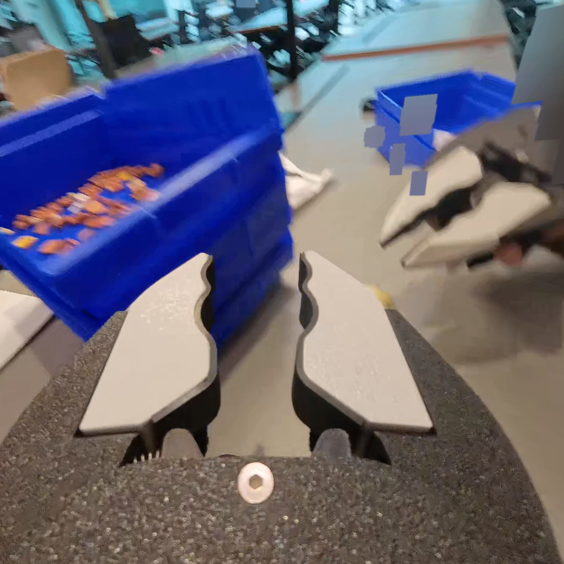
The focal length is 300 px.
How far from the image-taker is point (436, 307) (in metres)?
0.316

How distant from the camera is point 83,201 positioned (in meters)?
0.326

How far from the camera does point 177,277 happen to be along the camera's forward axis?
0.106m

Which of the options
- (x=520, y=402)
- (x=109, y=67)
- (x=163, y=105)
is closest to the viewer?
(x=520, y=402)

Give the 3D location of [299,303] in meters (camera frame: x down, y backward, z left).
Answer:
(0.023, -0.338, -0.018)

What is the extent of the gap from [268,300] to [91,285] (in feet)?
0.694

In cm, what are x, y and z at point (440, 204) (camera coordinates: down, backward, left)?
(-5.4, -21.6, -10.8)

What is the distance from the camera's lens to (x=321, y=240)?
1.351 feet

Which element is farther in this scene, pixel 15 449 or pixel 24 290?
pixel 24 290

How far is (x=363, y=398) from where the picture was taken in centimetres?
6.9

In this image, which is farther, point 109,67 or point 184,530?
point 109,67

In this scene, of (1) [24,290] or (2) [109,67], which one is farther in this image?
(2) [109,67]

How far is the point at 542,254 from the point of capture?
35.3cm

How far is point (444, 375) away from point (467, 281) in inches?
11.89

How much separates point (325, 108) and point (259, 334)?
951 mm

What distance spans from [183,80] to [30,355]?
1.120ft

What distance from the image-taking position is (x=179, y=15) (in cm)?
434.0

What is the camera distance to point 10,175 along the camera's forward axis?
31.4 cm

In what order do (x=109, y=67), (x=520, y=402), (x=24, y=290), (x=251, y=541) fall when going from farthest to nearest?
(x=109, y=67) → (x=24, y=290) → (x=520, y=402) → (x=251, y=541)

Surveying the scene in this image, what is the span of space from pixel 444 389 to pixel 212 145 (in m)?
0.298

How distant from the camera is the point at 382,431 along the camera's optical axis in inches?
2.52

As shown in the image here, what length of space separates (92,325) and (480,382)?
0.292 m

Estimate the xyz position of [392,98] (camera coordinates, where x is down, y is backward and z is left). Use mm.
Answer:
(-412, -686, -242)
